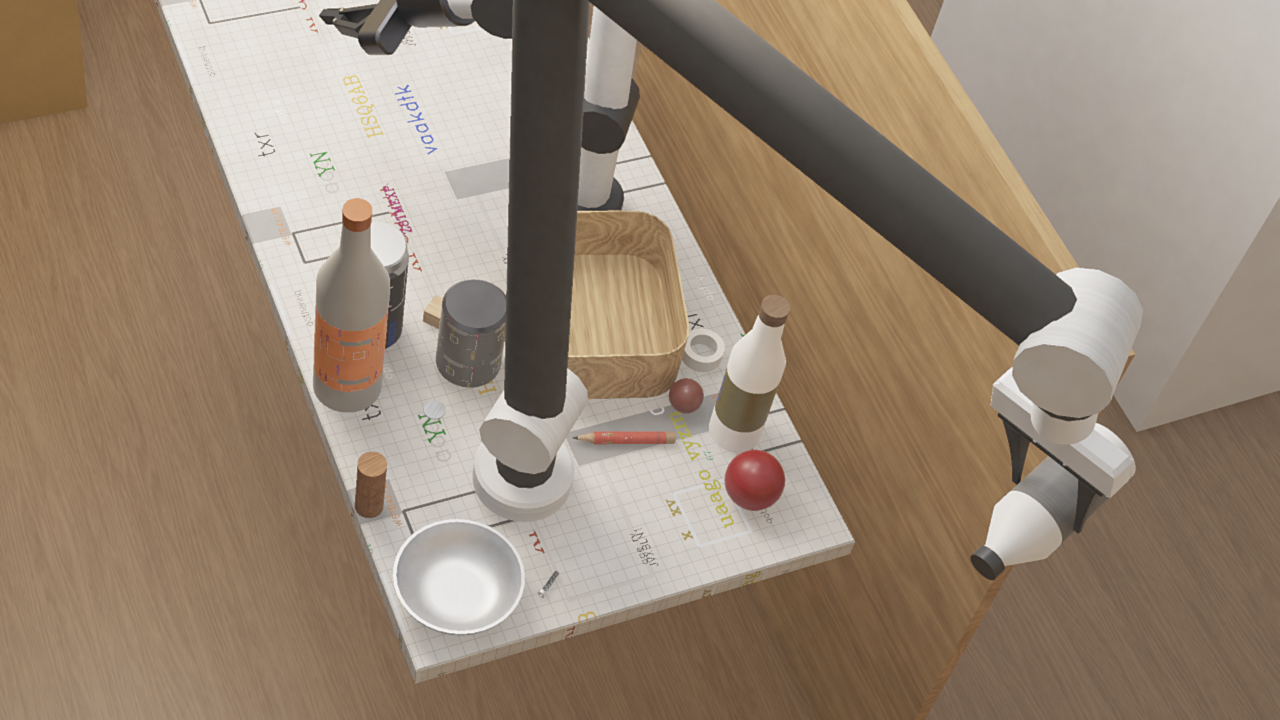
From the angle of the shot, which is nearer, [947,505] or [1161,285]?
[947,505]

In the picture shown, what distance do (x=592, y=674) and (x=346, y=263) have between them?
1.182 m

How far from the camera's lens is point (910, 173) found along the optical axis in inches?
64.08

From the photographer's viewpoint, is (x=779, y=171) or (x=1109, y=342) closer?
(x=1109, y=342)

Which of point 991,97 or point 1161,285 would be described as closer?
point 1161,285

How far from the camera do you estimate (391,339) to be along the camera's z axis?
230.3cm

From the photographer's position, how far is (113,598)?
305.1 centimetres

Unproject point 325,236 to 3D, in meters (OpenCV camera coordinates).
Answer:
(-0.367, -0.144, 2.399)

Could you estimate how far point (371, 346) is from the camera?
7.136 ft

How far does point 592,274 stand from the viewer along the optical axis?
2.421 metres

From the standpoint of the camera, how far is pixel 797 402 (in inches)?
114.33

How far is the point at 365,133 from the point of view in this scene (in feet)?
8.208

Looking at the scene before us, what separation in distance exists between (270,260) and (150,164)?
1273mm

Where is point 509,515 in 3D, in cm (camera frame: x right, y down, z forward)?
(-13.9, 16.6, 219.7)

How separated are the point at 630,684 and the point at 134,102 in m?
1.392

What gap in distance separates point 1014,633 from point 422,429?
4.389ft

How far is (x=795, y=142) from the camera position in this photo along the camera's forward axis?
162.3cm
